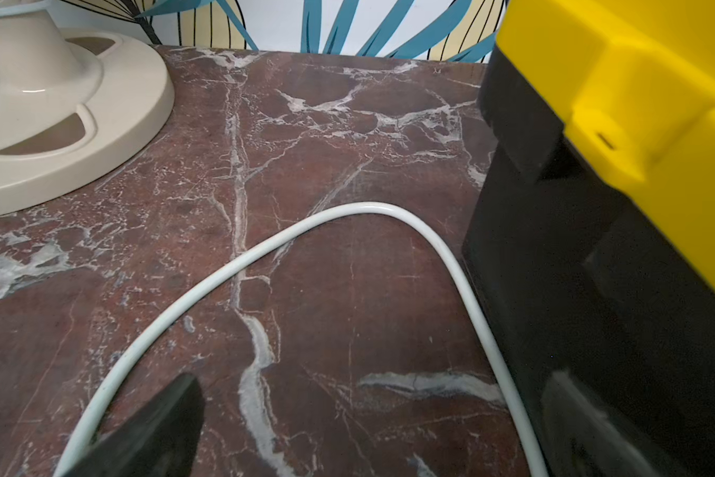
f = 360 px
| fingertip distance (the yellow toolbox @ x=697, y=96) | 10.1 cm. |
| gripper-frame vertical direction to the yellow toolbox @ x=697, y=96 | Up. |
